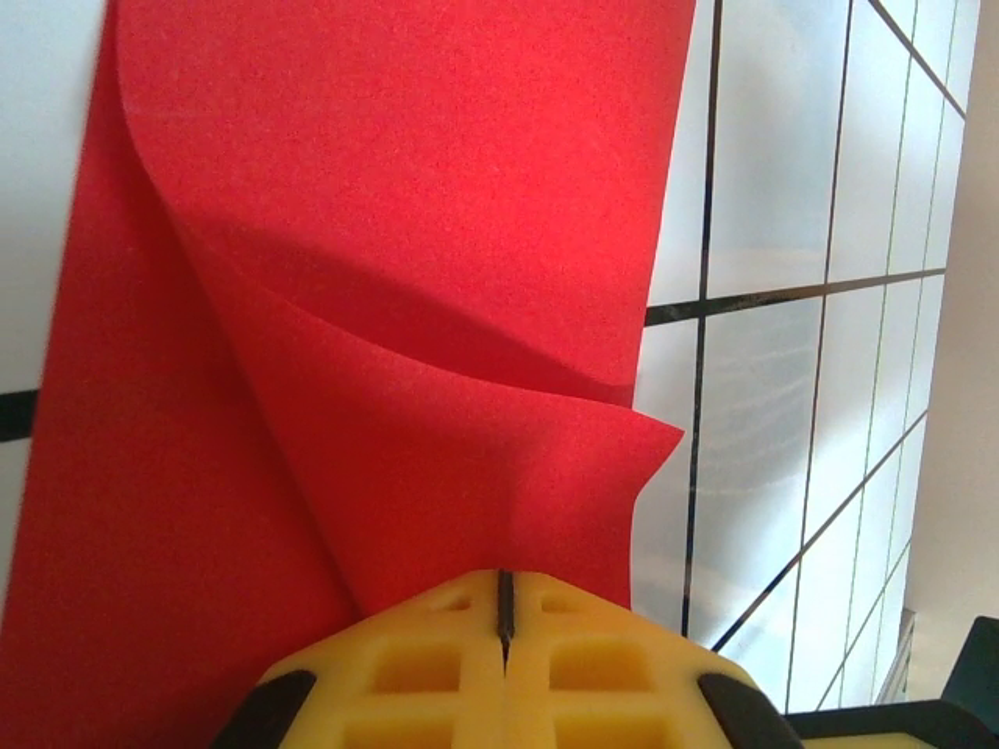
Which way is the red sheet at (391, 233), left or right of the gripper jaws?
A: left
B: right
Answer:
A
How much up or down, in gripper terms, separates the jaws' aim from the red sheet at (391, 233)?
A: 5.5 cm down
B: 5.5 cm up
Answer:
B
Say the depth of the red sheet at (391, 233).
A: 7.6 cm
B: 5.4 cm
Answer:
A
